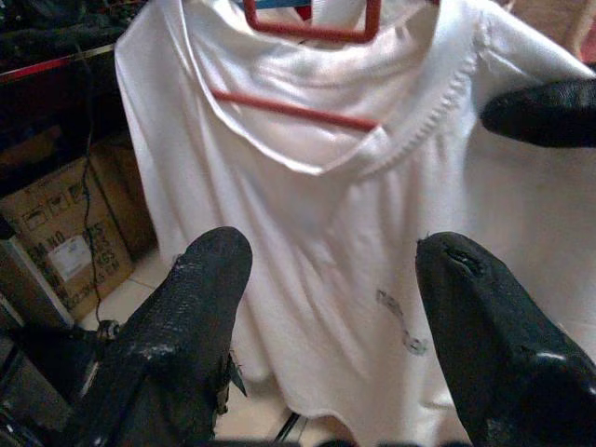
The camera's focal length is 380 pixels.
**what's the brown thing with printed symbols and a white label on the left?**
it's a cardboard box.

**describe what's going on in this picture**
a white t-shirt is hanging on a hanger right in front of the camera, with black gripper fingers reaching in from the edges. behind it on the left there's a cardboard box on a light tiled floor, plus a dark cable hanging down.

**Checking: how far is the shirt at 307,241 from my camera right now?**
36.7cm.

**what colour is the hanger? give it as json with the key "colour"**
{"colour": "red"}

